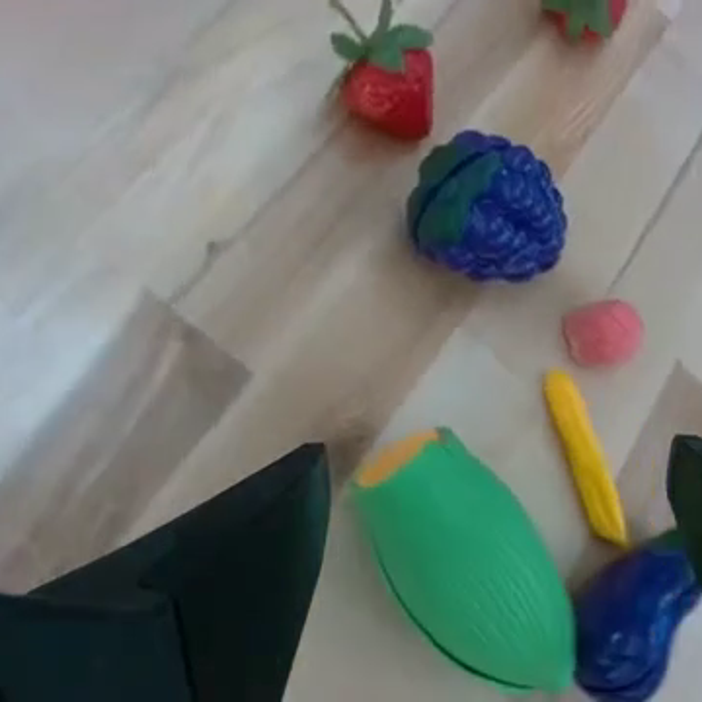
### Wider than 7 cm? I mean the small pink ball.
No

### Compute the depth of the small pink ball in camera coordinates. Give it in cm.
Around 23.4 cm

